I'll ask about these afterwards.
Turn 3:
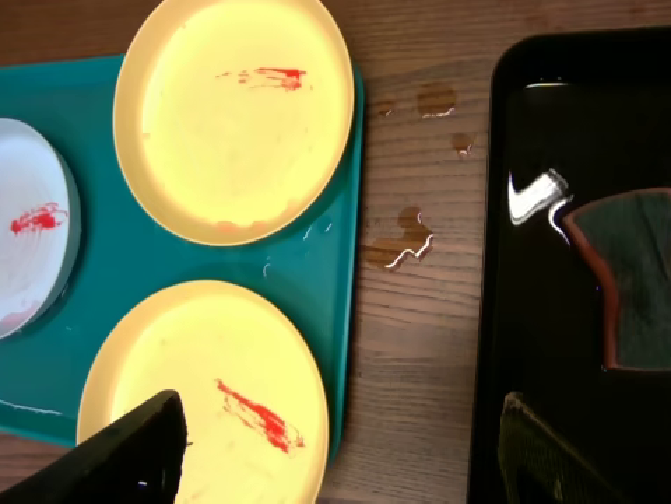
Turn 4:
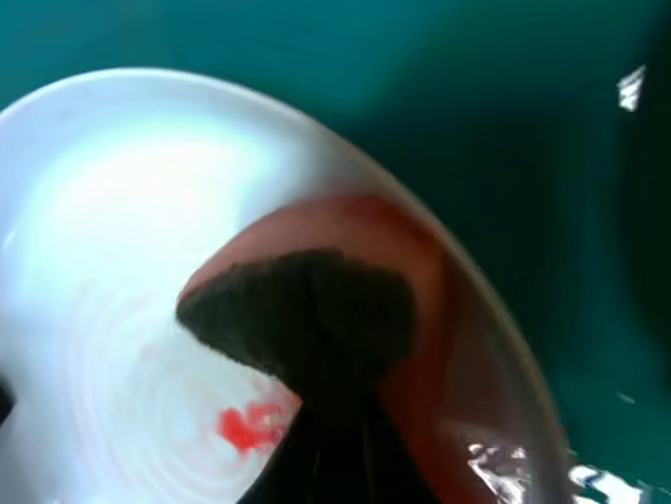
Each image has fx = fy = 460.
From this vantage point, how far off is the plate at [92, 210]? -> 12.6 cm.
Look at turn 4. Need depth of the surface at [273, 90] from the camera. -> 10.3 cm.
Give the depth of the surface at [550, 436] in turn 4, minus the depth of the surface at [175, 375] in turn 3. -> -22.2 cm.
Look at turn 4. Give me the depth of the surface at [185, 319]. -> 12.0 cm.
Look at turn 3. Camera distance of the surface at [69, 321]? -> 36.6 cm.
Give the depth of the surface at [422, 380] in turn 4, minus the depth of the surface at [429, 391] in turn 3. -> -17.6 cm.
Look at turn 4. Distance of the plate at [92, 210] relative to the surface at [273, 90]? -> 6.4 cm.
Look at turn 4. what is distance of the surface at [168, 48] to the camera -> 11.2 cm.
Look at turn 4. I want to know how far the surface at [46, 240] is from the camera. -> 13.5 cm.
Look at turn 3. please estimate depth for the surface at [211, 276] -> 32.9 cm.
